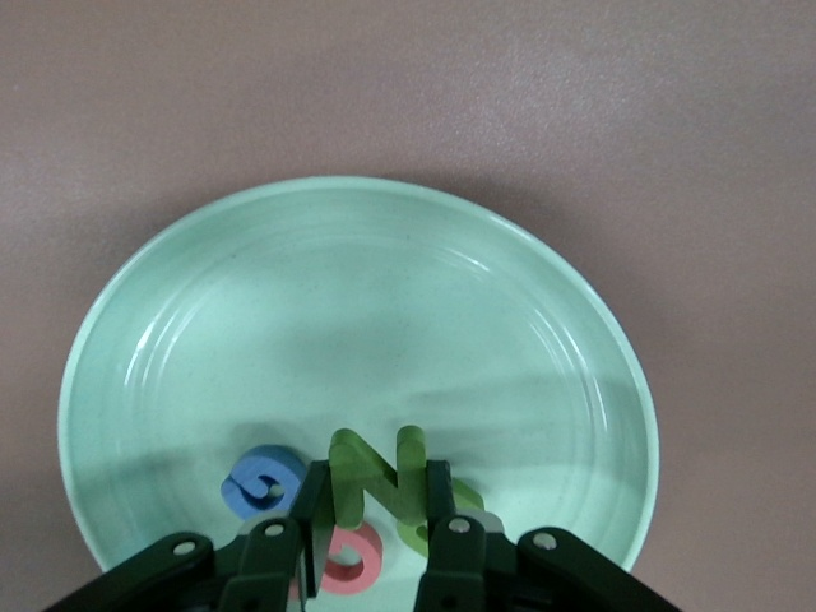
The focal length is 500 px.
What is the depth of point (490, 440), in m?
0.18
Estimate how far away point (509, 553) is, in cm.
11.2
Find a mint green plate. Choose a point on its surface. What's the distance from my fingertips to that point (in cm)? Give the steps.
Where the fingertips would meet: at (378, 487), depth ≈ 16.4 cm
Mint green plate: at (304, 309), depth ≈ 17.0 cm
Ahead = object depth - fingertip depth = 17.0 - 16.4 = 0.6 cm
Right of the fingertips ≈ -2.6 cm
Down from the fingertips ≈ -5.9 cm
Total distance = √(ahead² + right² + down²) = √(0.6² + (-2.6)² + (-5.9)²) = 6.5 cm
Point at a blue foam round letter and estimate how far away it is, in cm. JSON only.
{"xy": [268, 466], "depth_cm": 18.1}
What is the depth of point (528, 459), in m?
0.18
